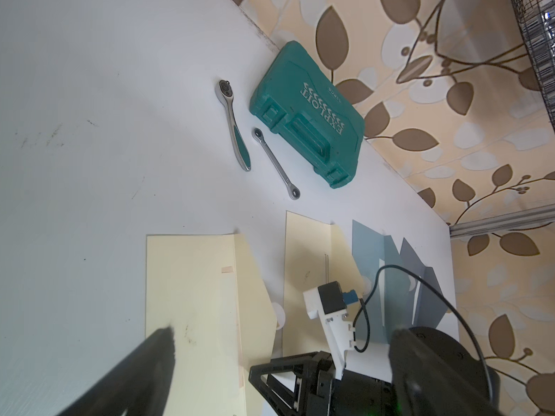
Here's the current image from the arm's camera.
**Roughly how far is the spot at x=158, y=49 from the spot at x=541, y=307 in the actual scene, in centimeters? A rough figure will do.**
roughly 103 cm

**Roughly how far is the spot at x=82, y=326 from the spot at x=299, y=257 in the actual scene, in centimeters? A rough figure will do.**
roughly 28 cm

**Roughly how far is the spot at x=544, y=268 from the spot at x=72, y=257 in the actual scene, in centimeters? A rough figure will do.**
roughly 103 cm

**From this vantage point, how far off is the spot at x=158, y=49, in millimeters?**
It's about 362 mm away.

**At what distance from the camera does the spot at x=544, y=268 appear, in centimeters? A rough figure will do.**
About 64 cm from the camera.

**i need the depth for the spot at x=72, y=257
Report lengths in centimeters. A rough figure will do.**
24 cm from the camera.

